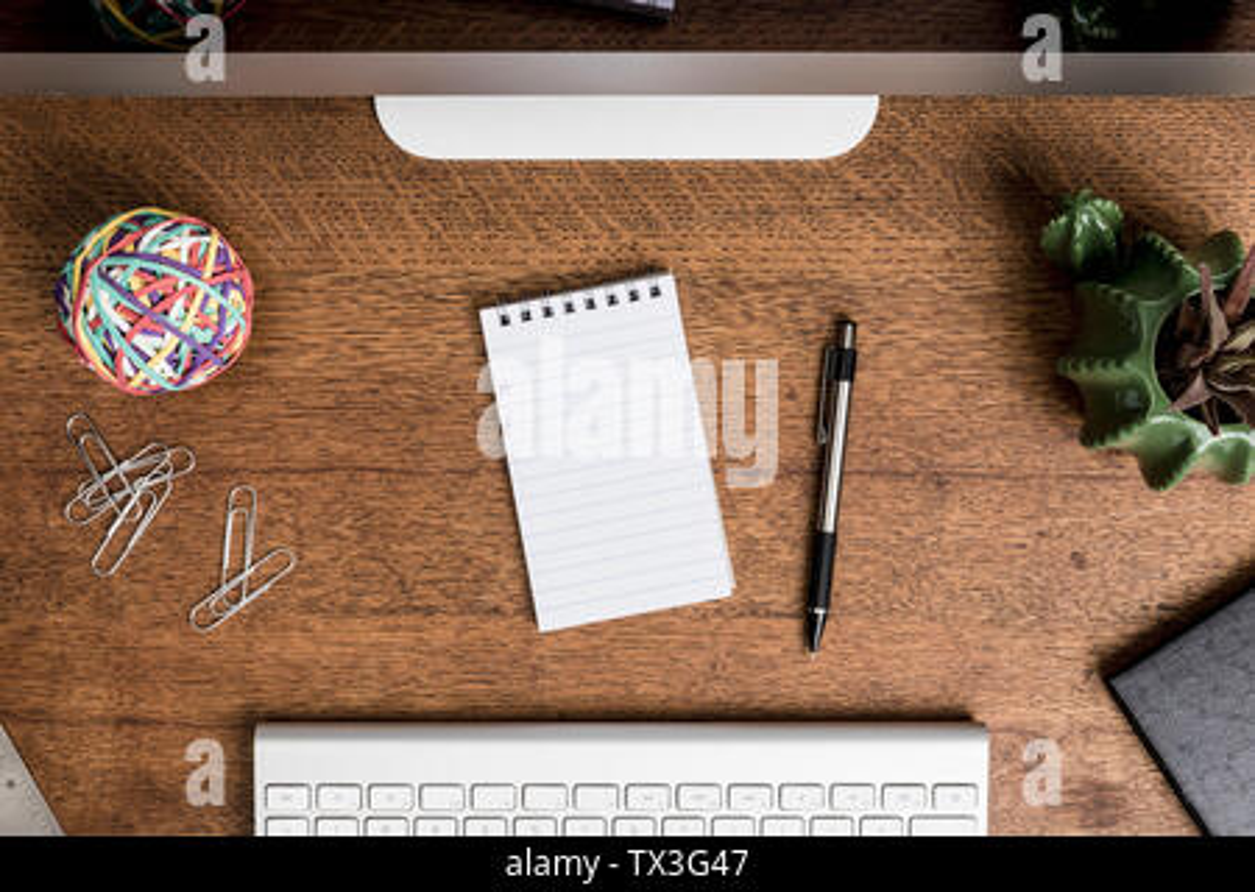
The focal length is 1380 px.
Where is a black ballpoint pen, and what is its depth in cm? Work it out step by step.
Position in the image: (829, 475)
Opposite edges: (812, 653), (843, 319)
Span in the image = sqrt((843 - 812)^2 + (653 - 319)^2) = 335 px
Real span: about 13.0 cm
Distance from the camera = focal length * real span / span in the image = 1380 * 13.0 / 335 = 53.6 cm
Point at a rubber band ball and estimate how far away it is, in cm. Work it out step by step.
Position in the image: (154, 302)
Opposite edges: (57, 282), (249, 321)
Span in the image = sqrt((249 - 57)^2 + (321 - 282)^2) = 196 px
Real span: about 6.8 cm
Distance from the camera = focal length * real span / span in the image = 1380 * 6.8 / 196 = 47.9 cm
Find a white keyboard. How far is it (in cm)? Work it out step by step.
Position in the image: (623, 781)
Opposite edges: (255, 776), (985, 781)
Span in the image = sqrt((985 - 255)^2 + (781 - 776)^2) = 730 px
Real span: about 28.7 cm
Distance from the camera = focal length * real span / span in the image = 1380 * 28.7 / 730 = 54.3 cm
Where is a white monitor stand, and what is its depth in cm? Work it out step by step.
Position in the image: (626, 124)
Opposite edges: (380, 124), (871, 124)
Span in the image = 871 - 380 = 491 px
Real span: about 18.8 cm
Distance from the camera = focal length * real span / span in the image = 1380 * 18.8 / 491 = 52.8 cm
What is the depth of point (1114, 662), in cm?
54.6
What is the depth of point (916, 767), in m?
0.543
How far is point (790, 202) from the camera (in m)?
0.535
